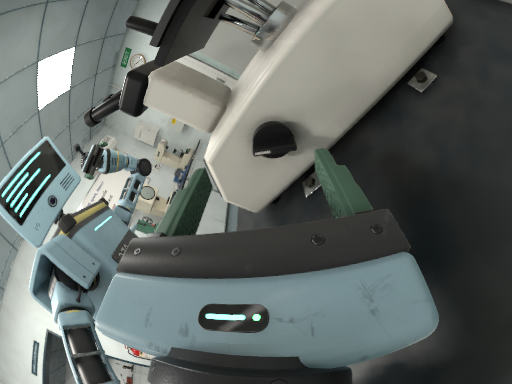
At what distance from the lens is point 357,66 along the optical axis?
0.496ft

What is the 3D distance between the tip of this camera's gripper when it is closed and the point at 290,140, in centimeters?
7.1

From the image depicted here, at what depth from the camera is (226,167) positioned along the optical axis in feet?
0.831

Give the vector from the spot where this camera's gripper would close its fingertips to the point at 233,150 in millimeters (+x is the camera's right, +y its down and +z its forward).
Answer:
(-31, -33, 82)

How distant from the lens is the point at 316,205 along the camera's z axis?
23.8 centimetres

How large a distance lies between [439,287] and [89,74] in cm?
343.8

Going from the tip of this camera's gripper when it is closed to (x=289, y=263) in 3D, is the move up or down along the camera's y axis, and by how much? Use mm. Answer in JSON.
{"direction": "down", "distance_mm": 39}

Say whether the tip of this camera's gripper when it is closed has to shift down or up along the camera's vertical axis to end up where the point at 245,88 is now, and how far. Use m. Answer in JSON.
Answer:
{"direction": "up", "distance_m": 0.100}

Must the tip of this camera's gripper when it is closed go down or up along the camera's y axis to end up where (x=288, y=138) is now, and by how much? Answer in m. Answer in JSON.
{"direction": "up", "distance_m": 0.040}

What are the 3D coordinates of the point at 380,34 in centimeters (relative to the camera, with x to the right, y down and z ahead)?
(12.5, -15.8, 12.0)

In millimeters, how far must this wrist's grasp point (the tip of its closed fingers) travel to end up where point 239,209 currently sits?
310

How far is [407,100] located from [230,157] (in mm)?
229

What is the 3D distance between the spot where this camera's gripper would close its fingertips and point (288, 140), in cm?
7.1

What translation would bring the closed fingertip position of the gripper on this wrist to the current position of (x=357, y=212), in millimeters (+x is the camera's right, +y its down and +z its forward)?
(41, 27, -74)

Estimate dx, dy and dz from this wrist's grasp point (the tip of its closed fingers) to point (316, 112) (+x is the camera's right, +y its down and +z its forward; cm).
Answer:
(6.3, -6.9, 4.3)

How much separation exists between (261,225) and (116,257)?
431 mm

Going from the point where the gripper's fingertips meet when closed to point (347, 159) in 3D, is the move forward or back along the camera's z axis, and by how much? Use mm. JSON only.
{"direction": "forward", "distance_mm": 66}

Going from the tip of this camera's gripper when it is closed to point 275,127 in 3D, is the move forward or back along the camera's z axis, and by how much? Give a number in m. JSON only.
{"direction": "forward", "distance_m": 0.048}

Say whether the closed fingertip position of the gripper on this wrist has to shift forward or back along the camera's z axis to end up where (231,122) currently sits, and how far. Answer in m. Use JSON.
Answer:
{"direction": "forward", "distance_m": 0.057}

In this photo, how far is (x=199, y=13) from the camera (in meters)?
0.145
